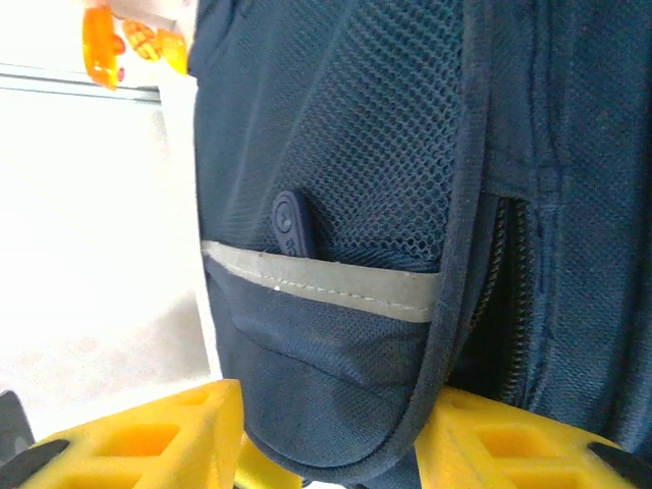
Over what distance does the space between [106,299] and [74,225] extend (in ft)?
0.41

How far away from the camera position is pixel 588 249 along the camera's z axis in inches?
3.42

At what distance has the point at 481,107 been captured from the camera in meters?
0.07

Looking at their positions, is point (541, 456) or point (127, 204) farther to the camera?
point (127, 204)

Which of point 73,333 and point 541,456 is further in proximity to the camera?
point 73,333

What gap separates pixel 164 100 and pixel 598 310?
68.8 centimetres

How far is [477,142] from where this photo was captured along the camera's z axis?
2.76 inches

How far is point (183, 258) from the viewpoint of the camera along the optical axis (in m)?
0.71

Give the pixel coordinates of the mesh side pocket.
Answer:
(335, 152)

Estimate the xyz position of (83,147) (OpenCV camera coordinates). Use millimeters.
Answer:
(-394, -163, 645)

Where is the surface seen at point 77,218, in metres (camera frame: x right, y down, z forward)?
(-0.390, -0.046, 0.625)

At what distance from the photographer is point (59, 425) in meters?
0.57

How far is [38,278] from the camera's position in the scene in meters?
0.58

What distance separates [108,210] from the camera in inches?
25.69

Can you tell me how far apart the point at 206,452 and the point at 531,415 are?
0.192ft

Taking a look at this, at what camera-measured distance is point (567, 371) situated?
0.09 metres

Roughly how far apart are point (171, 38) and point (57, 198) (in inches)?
11.94
